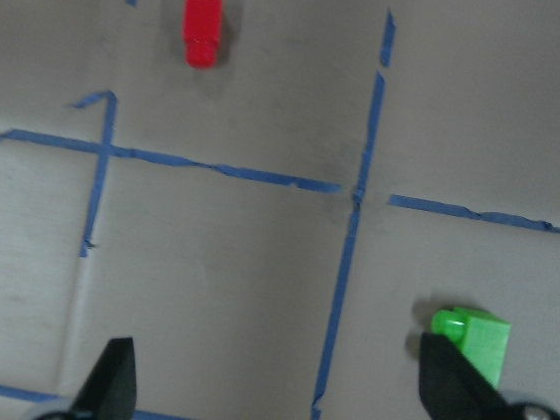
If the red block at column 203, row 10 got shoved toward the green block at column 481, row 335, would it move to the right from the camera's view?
yes

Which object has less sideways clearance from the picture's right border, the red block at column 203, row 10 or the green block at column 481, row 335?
the green block

